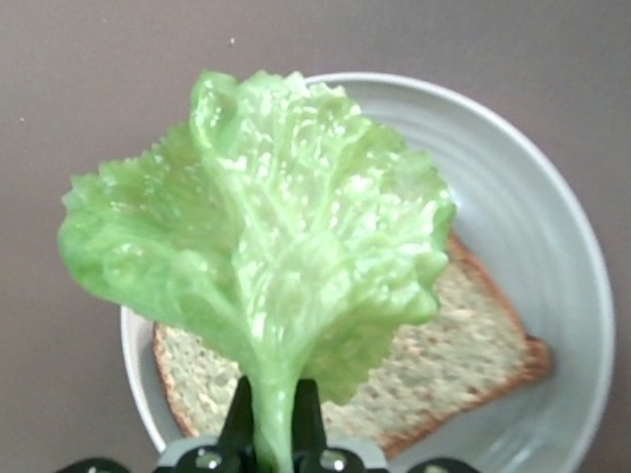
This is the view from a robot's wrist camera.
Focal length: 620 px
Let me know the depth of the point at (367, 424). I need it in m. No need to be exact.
I'd say 0.25m.
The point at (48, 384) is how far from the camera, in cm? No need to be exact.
Estimated at 32cm.
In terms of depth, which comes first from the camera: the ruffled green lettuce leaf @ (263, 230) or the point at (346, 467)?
The point at (346, 467), it seems.
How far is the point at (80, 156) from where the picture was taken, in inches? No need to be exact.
Approximately 12in.
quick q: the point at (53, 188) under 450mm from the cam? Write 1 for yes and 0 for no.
1
